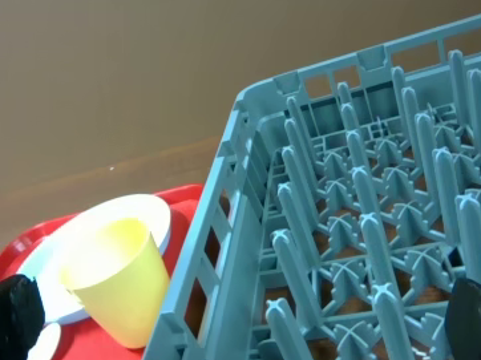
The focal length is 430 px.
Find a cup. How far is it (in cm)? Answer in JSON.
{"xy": [113, 282], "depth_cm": 29.5}
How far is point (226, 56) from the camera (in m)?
0.618
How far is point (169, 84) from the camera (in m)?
0.649
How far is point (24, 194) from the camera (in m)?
0.750
